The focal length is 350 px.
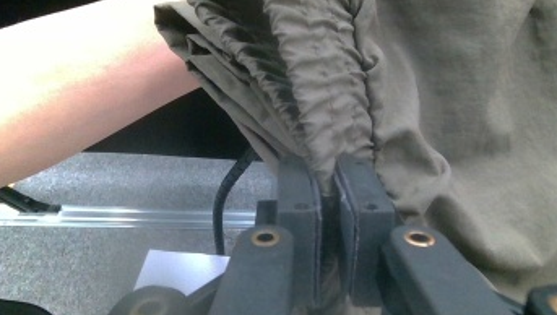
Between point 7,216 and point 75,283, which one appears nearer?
point 75,283

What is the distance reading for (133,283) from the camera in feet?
3.406

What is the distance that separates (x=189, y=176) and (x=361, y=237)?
140.2 cm

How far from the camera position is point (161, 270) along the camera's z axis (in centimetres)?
31.6

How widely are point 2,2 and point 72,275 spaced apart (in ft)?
2.389

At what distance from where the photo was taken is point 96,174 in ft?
4.558

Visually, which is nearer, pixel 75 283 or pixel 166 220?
pixel 75 283

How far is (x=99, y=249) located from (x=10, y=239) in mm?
277

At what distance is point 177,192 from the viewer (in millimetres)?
1350

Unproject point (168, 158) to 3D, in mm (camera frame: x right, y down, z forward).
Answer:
(-464, 4, 1503)

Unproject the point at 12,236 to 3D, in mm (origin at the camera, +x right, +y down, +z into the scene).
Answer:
(-839, 249, 1126)

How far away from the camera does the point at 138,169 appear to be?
1433 millimetres

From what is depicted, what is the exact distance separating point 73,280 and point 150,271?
0.897 meters

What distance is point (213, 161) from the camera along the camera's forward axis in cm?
151.1

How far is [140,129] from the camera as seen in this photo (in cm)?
123.0

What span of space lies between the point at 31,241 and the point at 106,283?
1.008 feet

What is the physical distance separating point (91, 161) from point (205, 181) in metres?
0.478

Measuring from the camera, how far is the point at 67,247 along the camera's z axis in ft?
3.653

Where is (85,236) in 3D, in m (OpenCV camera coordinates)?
(-0.625, 0.256, 1.153)

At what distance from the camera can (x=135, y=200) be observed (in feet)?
4.256
